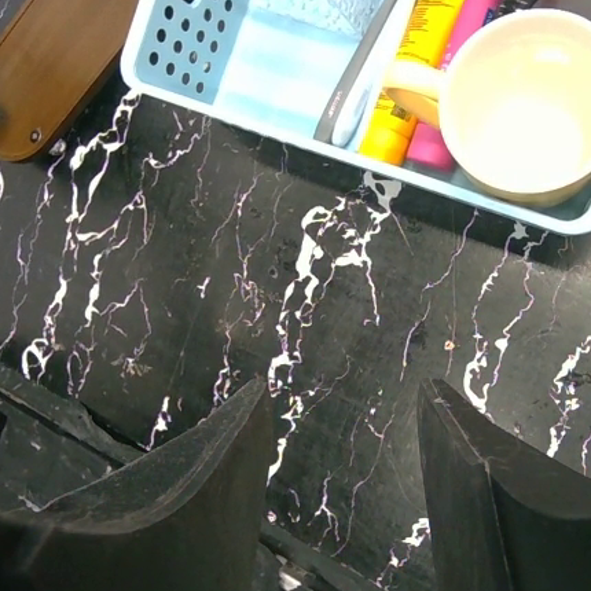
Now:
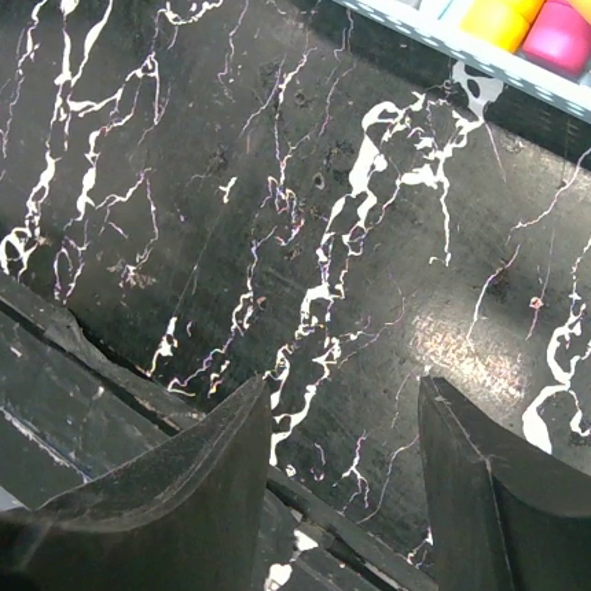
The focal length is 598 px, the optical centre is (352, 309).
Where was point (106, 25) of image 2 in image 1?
[104, 174]
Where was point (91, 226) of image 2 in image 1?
[97, 330]
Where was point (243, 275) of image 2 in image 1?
[221, 354]
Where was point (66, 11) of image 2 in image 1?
[74, 168]
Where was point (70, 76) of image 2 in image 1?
[78, 215]
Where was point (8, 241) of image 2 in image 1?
[29, 351]
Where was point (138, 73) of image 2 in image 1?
[130, 207]
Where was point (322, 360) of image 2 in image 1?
[289, 416]
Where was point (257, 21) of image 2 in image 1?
[217, 159]
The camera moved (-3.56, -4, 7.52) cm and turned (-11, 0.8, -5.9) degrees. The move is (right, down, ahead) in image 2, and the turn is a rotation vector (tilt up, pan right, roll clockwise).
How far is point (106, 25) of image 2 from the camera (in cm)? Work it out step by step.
Match in image 1: (104, 174)
Lens distortion: small
Corrected for the turn = (104, 174) rotated by (11, -0.8, 5.9) degrees = (99, 17)
Disparity in y = 17 − 25 = -8 px, too small to triangulate
Depth ≈ 36.0 cm
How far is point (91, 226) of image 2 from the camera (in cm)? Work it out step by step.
Match in image 1: (97, 330)
Lens distortion: small
Corrected for the turn = (97, 330) rotated by (11, -0.8, 5.9) degrees = (88, 187)
Disparity in y = 187 − 226 = -39 px
Pixels from centre = 187 − 309 = -122 px
Depth = (focal length × move down − pixels from centre × move ahead) ÷ disparity = (598 × (-4) − (-122) × 7.52) ÷ (-39) = (-2392 − (-917.44)) ÷ (-39) = -1474.56 ÷ (-39) = 37.8 cm
